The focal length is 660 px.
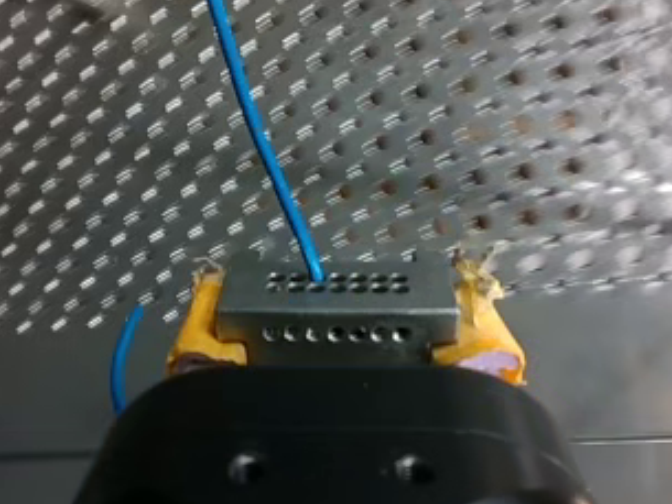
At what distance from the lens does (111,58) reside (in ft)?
1.018

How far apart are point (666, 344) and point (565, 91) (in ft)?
0.378

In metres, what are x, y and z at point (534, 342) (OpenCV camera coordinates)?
(0.087, 0.040, 0.291)

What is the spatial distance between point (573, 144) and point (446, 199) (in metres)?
0.057

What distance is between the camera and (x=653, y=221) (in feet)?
0.906

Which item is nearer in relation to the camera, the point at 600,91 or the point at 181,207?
the point at 600,91

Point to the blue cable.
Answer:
(256, 128)

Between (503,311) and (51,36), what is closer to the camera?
(503,311)

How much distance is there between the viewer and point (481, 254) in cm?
29.1

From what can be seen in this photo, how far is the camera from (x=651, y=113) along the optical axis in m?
0.271

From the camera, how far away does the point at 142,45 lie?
1.008ft

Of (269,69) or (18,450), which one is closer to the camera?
(269,69)

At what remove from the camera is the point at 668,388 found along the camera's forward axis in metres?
0.283

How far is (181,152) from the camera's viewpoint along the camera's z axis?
1.019 feet

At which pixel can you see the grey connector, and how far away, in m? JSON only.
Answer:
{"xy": [338, 318], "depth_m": 0.122}

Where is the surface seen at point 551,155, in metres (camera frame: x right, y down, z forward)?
(0.091, -0.041, 0.280)

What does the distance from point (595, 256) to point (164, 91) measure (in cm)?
20.7

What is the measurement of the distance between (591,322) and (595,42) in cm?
11.7

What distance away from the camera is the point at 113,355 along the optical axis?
328 mm

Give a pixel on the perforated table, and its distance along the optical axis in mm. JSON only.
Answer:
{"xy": [551, 119], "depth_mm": 278}
